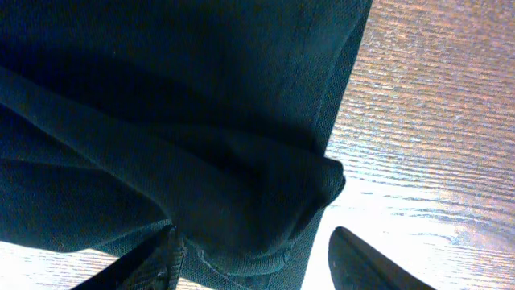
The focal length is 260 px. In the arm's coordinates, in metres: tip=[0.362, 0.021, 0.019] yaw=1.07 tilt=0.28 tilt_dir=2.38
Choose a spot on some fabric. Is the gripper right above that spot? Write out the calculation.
Fabric: pixel (170, 97)
Where the gripper would land: (254, 239)
Offset right in the picture ≈ -0.034 m
Offset up in the picture ≈ 0.051 m
Picture right, in the arm's axes = (cos(yaw), sin(yaw)) = (cos(1.07), sin(1.07)) = (0.480, 0.877)
Picture up, in the arm's axes = (-sin(yaw), cos(yaw)) = (-0.877, 0.480)
Move = offset right × picture right + offset up × picture up = -0.034 × (0.480, 0.877) + 0.051 × (-0.877, 0.480) = (-0.061, -0.005) m
Goal = tip + move = (0.362, 0.021) + (-0.061, -0.005) = (0.301, 0.016) m
Length of the move = √((-0.061)² + (-0.005)²) = 0.061 m
Lined up (within 0.02 m)? 0.061 ≥ 0.02, so no
